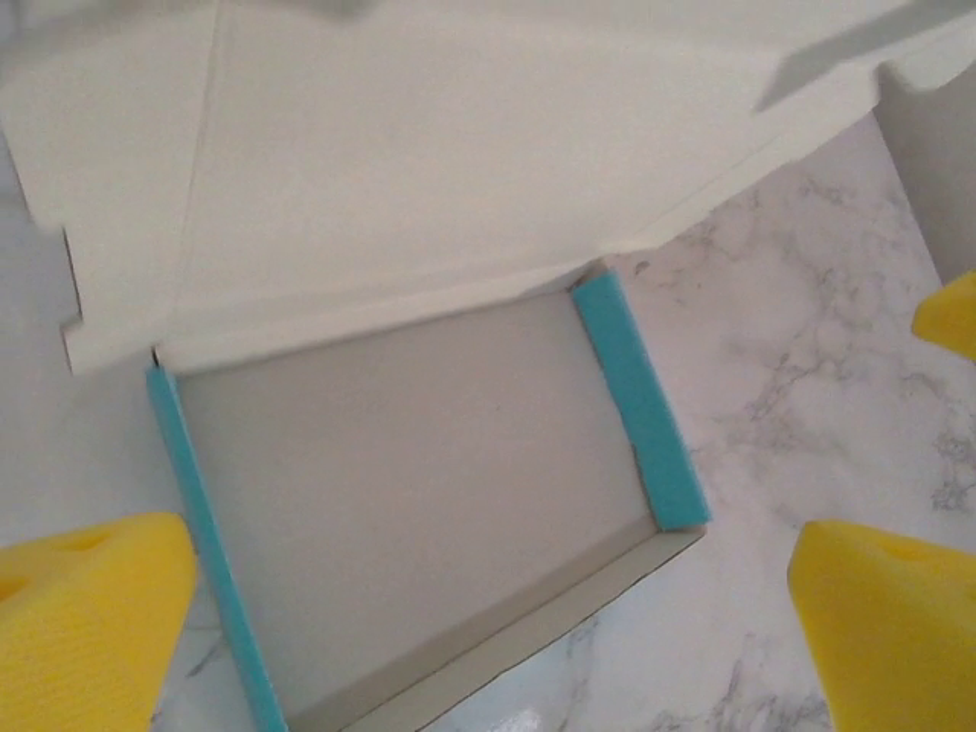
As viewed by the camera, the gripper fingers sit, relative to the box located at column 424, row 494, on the right.
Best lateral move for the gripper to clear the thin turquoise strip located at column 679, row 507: left.
